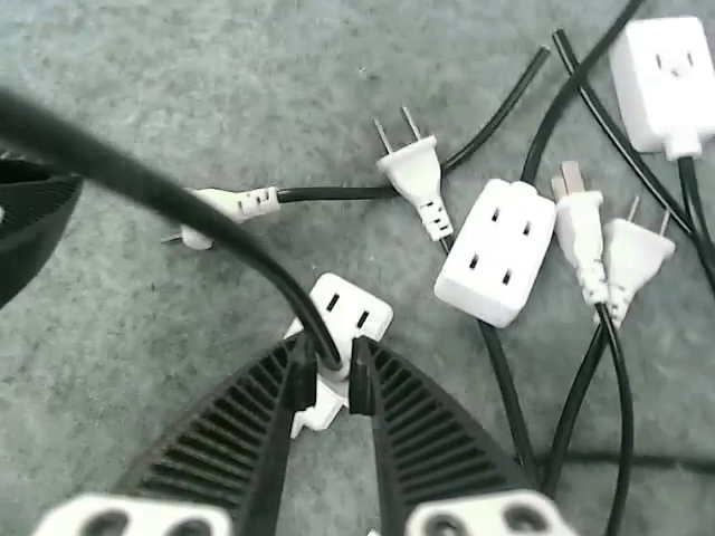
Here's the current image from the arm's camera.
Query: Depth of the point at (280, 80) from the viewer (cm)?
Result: 22.2 centimeters.
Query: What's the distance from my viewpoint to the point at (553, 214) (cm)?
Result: 18.4 centimeters.
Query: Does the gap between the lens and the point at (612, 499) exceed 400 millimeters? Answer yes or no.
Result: No.
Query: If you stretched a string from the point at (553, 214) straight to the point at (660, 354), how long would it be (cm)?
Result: 6.8 centimeters.
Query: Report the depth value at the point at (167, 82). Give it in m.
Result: 0.226 meters.
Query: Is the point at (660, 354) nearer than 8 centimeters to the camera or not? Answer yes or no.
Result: No.
